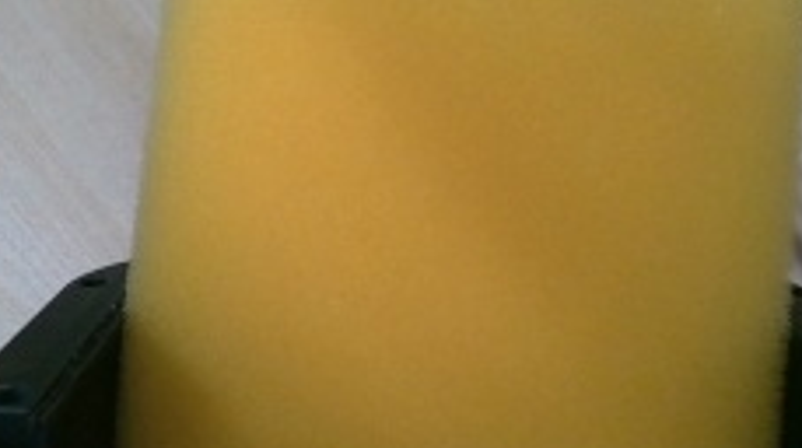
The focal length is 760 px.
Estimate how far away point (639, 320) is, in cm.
7.6
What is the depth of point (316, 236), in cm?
7.7
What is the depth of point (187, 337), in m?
0.08
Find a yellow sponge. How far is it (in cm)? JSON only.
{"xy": [460, 285], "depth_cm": 7.6}
